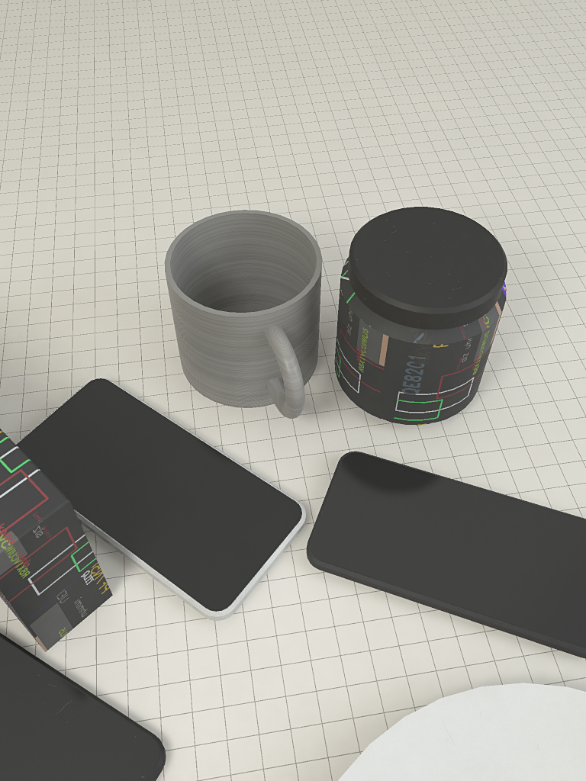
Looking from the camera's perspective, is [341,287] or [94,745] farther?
[341,287]

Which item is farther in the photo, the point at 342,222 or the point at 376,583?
the point at 342,222

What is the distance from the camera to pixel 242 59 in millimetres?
684

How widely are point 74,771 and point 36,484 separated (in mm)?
122

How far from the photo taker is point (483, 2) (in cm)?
75.4

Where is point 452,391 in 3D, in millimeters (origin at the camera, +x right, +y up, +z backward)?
(86, -1, -407)

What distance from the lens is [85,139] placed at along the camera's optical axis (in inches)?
23.88

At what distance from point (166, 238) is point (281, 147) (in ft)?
0.445

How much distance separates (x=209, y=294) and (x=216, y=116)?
232 millimetres

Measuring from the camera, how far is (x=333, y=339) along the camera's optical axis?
473 mm

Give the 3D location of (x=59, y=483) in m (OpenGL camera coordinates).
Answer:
(-0.123, -0.049, -0.398)

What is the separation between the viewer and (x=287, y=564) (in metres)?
0.380

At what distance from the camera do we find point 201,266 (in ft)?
1.468

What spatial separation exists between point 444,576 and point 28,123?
494 millimetres

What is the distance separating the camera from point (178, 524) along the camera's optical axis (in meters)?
0.384

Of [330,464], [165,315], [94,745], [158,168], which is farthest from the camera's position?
[158,168]

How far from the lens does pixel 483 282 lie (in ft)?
1.215
